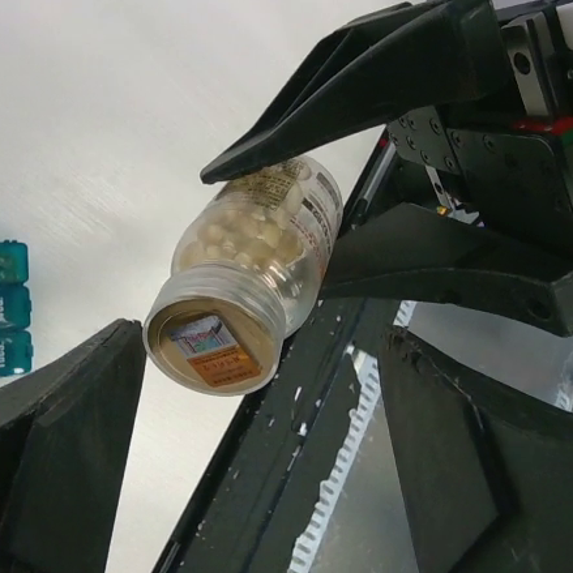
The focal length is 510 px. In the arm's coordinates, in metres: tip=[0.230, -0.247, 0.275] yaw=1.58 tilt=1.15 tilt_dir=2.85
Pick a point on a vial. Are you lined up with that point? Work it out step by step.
Vial: at (239, 290)
Going straight down, the gripper lands at: (259, 329)
Gap right in the picture: about -0.010 m
Gap up in the picture: about 0.010 m
Picture right, in the arm's axes = (cos(yaw), sin(yaw)) = (cos(1.58), sin(1.58)) = (-0.009, 1.000)
Picture up, in the arm's axes = (-sin(yaw), cos(yaw)) = (-1.000, -0.009)
Move = gap right * picture right + gap up * picture up = -0.010 * (-0.009, 1.000) + 0.010 * (-1.000, -0.009) = (-0.010, -0.010) m
Target = tip + move = (0.230, -0.247) + (-0.010, -0.010) = (0.220, -0.257) m
Distance to move = sqrt((-0.010)^2 + (-0.010)^2) = 0.014 m
Lined up (within 0.02 m)? 0.014 < 0.02, so yes
